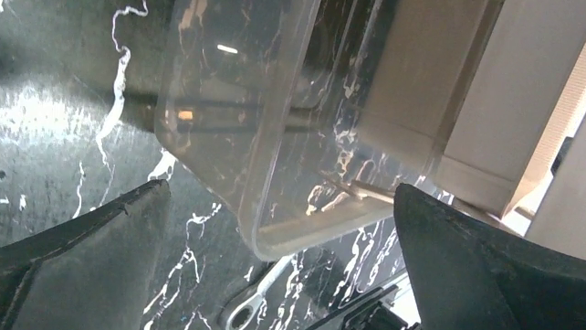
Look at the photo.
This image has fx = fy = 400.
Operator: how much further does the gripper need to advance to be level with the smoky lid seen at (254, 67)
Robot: I'd say 1.7 inches.
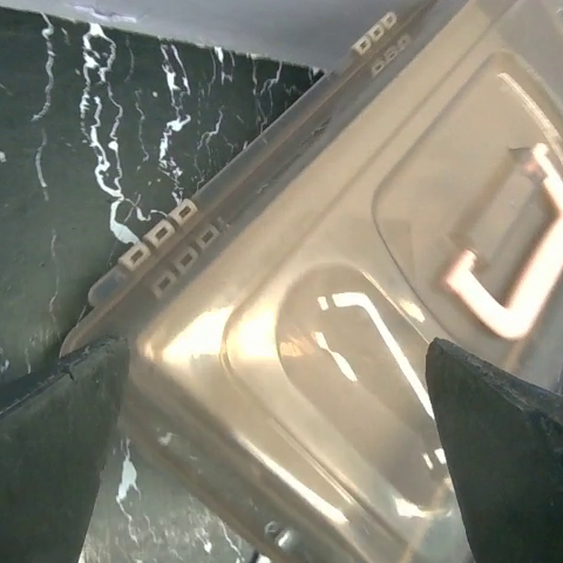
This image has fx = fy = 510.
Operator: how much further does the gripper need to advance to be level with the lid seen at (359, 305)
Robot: I'd say 2.3 inches.
